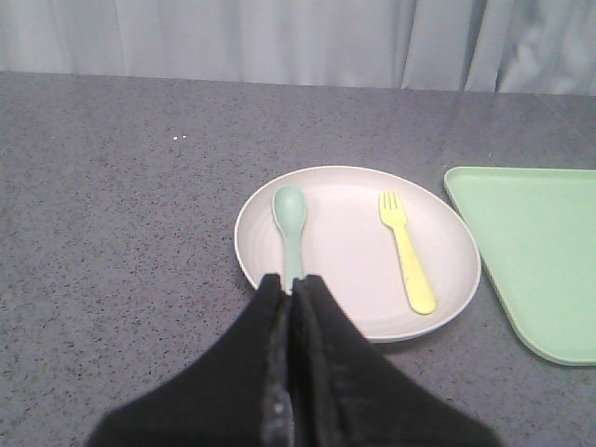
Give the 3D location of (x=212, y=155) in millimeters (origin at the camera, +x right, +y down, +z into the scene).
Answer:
(-107, -58, 568)

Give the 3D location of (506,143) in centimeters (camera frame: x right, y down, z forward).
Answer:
(28.7, -8.2, 63.6)

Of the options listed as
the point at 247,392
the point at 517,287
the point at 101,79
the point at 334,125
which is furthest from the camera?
the point at 101,79

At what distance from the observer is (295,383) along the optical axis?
10.5 cm

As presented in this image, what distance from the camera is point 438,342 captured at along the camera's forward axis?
37.5cm

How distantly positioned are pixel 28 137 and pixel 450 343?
54.0 centimetres

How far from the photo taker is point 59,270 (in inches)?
16.09

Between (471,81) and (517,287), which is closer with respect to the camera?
(517,287)

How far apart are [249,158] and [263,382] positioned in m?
0.509

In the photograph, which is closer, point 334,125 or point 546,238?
point 546,238

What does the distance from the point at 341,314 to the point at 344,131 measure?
55.5 centimetres

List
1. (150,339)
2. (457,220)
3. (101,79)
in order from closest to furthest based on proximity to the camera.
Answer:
1. (150,339)
2. (457,220)
3. (101,79)

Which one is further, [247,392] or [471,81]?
[471,81]

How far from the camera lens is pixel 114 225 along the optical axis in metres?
0.458

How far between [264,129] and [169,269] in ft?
0.901

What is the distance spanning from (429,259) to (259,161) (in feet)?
0.786

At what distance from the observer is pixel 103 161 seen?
544 millimetres

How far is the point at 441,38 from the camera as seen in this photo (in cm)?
70.9

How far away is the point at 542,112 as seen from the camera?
0.723 meters

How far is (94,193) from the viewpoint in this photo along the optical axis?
497 mm

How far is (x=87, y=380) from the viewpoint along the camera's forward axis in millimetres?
330

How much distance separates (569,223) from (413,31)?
0.367 m

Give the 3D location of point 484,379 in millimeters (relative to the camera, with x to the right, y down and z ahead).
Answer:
(141, 134, 350)
